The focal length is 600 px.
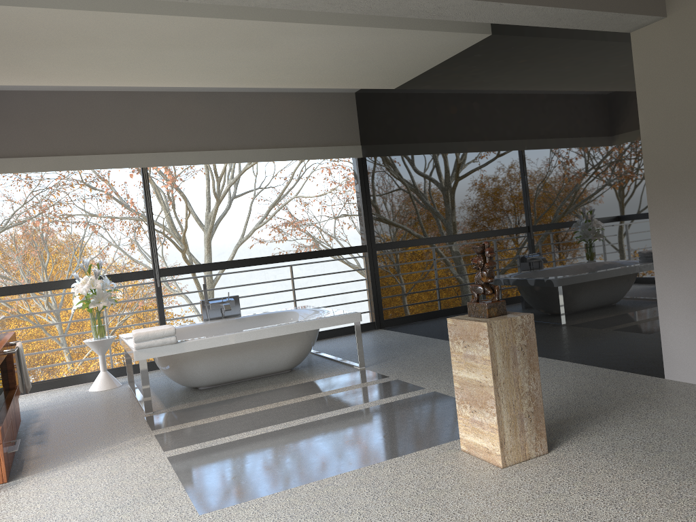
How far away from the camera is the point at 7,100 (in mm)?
5934

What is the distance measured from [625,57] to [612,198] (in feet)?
3.12

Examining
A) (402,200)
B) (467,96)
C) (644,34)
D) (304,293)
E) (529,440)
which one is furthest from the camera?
(304,293)

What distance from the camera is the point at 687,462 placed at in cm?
269

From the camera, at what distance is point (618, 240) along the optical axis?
4251mm

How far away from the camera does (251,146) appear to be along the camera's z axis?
22.9ft

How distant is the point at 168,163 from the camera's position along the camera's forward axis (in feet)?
21.5

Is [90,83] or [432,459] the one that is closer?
[432,459]

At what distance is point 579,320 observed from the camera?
4.66 metres

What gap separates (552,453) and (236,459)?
66.9 inches

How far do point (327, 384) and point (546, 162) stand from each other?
2.51 meters

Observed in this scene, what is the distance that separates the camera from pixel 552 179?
4742 millimetres

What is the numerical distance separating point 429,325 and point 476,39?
2.98m

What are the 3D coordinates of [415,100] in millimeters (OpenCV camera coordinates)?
(714, -1634, 6364)

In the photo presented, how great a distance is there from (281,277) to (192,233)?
1431mm

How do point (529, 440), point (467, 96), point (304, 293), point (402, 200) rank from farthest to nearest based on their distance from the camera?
point (304, 293) > point (402, 200) > point (467, 96) > point (529, 440)

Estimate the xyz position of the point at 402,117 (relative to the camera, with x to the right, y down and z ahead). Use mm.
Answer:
(596, -1511, 6644)

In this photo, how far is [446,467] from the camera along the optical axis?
2.94 m

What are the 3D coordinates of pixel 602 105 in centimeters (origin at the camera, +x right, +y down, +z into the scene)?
(179, -105, 425)

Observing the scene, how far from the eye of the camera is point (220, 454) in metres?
3.51

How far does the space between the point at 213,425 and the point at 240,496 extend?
4.37ft

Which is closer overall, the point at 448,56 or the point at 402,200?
the point at 448,56

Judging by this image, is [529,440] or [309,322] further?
[309,322]
